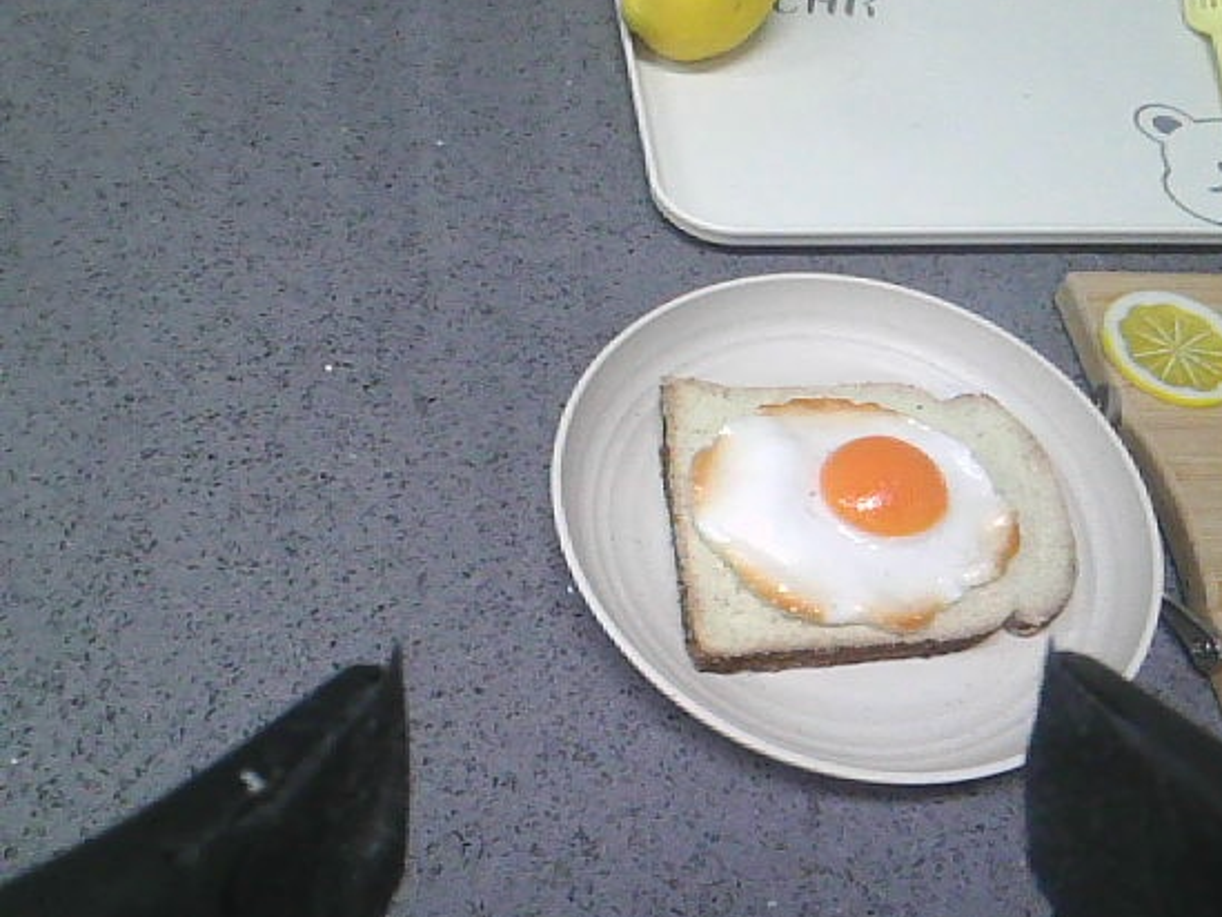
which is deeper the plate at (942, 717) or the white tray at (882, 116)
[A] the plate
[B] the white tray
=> B
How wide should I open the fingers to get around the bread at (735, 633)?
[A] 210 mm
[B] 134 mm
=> B
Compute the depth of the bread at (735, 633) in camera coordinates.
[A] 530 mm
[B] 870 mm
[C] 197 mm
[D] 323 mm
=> D
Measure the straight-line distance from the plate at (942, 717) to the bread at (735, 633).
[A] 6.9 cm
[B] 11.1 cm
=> A
